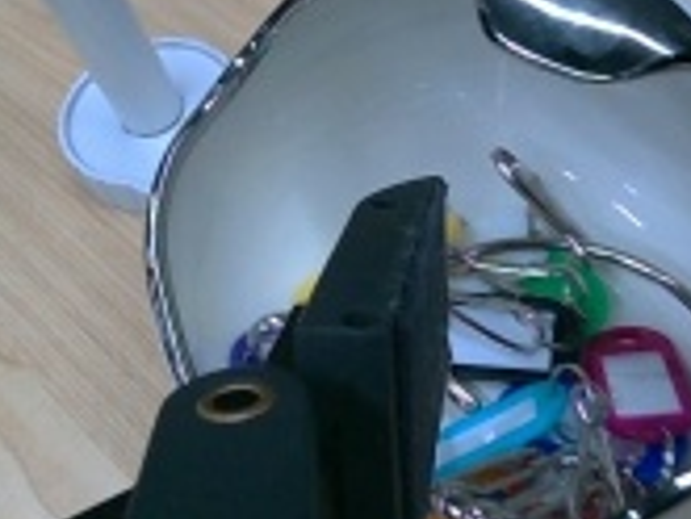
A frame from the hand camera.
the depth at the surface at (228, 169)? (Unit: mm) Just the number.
204
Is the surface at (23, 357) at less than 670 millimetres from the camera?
Yes.
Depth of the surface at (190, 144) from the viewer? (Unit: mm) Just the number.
194
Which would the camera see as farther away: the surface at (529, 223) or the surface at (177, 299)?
surface at (529, 223)
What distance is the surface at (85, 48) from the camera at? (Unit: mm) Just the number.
270
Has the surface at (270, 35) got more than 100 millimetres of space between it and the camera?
Yes.
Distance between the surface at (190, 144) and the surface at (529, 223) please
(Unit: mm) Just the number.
88
